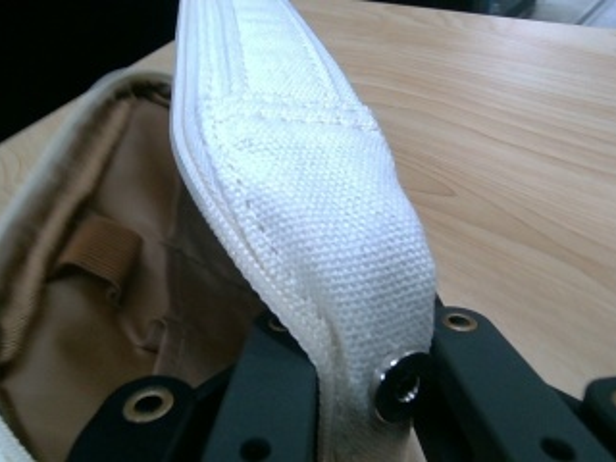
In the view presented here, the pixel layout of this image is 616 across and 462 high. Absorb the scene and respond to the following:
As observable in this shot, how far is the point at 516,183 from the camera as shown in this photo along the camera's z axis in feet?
0.69

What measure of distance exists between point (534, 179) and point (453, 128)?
0.204ft

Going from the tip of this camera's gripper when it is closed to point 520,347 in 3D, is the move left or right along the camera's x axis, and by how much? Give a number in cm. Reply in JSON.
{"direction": "right", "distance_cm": 7.1}

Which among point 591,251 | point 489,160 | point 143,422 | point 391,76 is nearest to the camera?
point 143,422

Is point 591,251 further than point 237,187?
Yes

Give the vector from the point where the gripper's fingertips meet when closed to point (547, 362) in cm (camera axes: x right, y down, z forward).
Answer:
(7.8, 4.2, 3.9)

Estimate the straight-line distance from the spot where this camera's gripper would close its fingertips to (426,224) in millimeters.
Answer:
109

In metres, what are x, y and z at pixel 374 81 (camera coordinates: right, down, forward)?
(0.050, -0.111, 0.310)

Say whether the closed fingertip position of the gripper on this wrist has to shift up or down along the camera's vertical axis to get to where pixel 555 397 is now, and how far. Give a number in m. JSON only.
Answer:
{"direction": "down", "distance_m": 0.016}

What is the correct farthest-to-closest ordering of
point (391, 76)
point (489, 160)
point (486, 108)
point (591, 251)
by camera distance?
point (391, 76) > point (486, 108) > point (489, 160) > point (591, 251)

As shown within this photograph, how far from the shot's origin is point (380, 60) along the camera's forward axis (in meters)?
0.33

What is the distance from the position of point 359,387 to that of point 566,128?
223 millimetres

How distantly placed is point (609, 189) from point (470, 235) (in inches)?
2.69

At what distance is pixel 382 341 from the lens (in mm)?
69

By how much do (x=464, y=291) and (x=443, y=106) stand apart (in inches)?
5.51

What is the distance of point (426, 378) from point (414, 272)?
1.9 centimetres

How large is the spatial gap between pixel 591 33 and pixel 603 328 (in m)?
0.23

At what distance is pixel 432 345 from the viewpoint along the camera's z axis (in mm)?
73

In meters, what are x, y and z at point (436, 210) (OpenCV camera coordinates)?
(0.065, -0.010, 0.212)

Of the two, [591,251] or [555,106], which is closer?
[591,251]

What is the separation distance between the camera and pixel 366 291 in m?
0.07

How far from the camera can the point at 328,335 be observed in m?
0.07

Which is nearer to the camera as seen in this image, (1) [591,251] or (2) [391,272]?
(2) [391,272]

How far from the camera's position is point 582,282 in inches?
6.59

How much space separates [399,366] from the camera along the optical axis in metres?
0.07

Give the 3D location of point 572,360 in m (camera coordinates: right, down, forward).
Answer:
(0.096, 0.047, 0.149)

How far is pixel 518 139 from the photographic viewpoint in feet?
0.76
